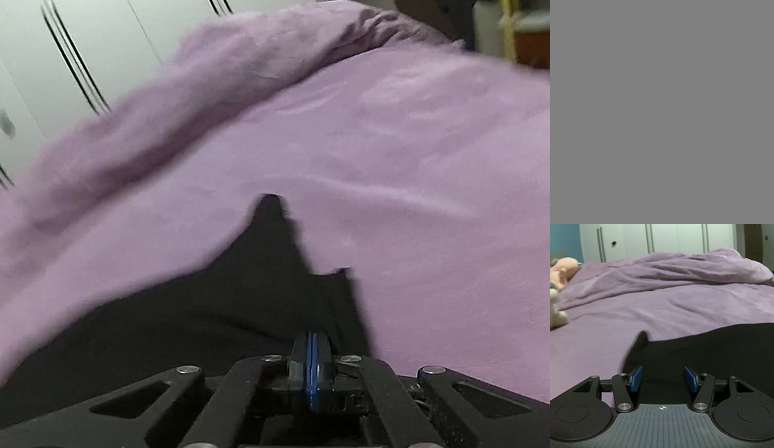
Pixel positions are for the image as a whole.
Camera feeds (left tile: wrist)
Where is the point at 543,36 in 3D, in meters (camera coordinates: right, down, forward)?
(1.168, -0.871, 1.243)

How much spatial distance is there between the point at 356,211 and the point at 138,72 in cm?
185.7

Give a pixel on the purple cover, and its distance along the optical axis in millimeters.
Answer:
(487, 212), 170 millimeters

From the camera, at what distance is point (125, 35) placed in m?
1.643

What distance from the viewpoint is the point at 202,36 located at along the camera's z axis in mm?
735

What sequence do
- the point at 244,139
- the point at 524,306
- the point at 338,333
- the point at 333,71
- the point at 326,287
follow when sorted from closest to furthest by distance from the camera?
the point at 524,306 < the point at 338,333 < the point at 326,287 < the point at 244,139 < the point at 333,71

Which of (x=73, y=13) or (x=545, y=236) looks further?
(x=73, y=13)

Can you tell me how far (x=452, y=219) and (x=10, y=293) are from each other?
71.2cm

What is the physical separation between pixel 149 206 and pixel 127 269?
0.443 ft

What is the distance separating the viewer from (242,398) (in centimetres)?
7.5

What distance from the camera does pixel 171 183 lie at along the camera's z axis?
0.504 m

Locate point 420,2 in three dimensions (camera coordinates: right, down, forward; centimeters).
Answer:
(112.8, -183.3, 257.3)

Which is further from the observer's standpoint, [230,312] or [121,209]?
[121,209]

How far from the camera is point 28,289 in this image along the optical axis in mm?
508

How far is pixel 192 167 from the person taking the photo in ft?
1.703

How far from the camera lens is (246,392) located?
0.255 feet

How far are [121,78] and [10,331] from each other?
5.427 feet

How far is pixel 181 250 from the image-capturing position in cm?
31.5
